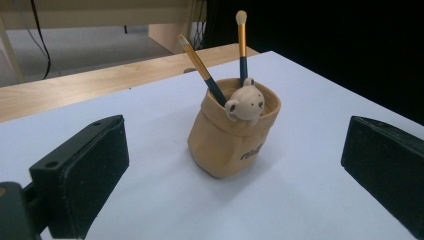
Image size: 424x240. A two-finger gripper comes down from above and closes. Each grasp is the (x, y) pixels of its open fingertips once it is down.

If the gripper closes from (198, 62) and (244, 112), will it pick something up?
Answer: No

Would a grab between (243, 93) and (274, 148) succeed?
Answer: Yes

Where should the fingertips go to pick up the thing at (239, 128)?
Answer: [[221, 83], [276, 143]]

